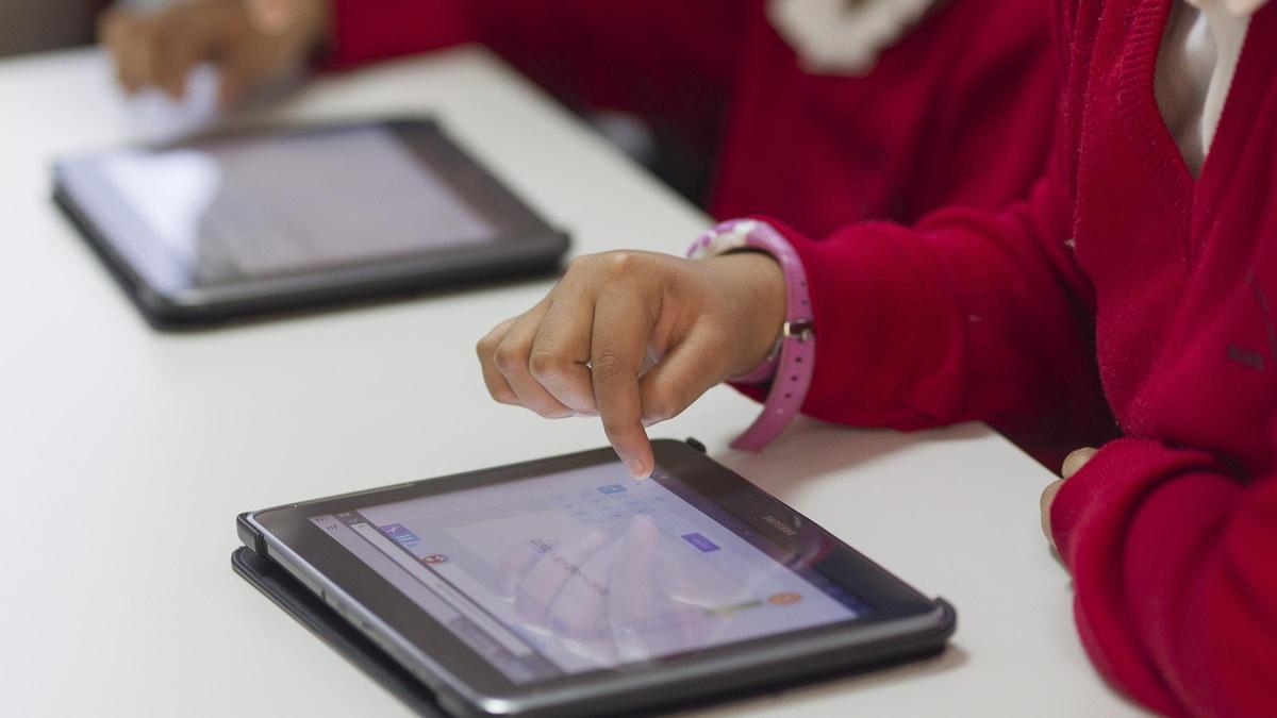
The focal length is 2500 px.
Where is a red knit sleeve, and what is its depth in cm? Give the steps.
Location: (957, 323)
Edge pixels: (813, 311), (1090, 334)
Apparent size = sqrt((1090 - 813)^2 + (334 - 311)^2) = 278 px
Physical size: about 10.5 cm
Distance from the camera = focal length * physical size / apparent size = 2500 * 10.5 / 278 = 94.4 cm
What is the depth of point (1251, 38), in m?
0.768
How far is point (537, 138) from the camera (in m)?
1.237
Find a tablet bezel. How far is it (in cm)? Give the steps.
Location: (620, 680)
Edge pixels: (258, 547), (947, 614)
Apparent size = sqrt((947 - 258)^2 + (614 - 547)^2) = 692 px
Physical size: about 20.8 cm
Distance from the camera = focal length * physical size / apparent size = 2500 * 20.8 / 692 = 75.1 cm
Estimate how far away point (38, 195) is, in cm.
113.2
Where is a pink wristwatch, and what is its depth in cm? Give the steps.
Location: (792, 332)
Edge pixels: (753, 220), (786, 424)
Apparent size = sqrt((786 - 753)^2 + (424 - 220)^2) = 207 px
Physical size: about 7.5 cm
Distance from the camera = focal length * physical size / apparent size = 2500 * 7.5 / 207 = 90.6 cm
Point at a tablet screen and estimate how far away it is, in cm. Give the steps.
Location: (586, 570)
Edge pixels: (311, 520), (866, 608)
Apparent size = sqrt((866 - 311)^2 + (608 - 520)^2) = 562 px
Physical size: about 17.5 cm
Distance from the camera = focal length * physical size / apparent size = 2500 * 17.5 / 562 = 77.8 cm
